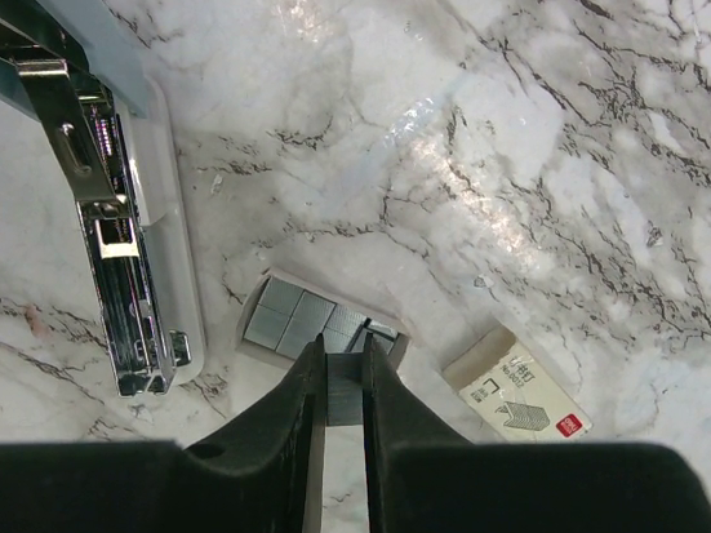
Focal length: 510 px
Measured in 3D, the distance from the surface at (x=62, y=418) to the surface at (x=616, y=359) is 8.7 inches.
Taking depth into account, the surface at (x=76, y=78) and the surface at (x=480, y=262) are 5.4 inches apart.
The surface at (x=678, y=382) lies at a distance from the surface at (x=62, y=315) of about 9.8 inches.
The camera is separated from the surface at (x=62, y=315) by 7.1 inches.
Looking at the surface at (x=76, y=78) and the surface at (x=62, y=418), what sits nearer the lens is the surface at (x=76, y=78).
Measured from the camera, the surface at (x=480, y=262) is 7.4 inches away.
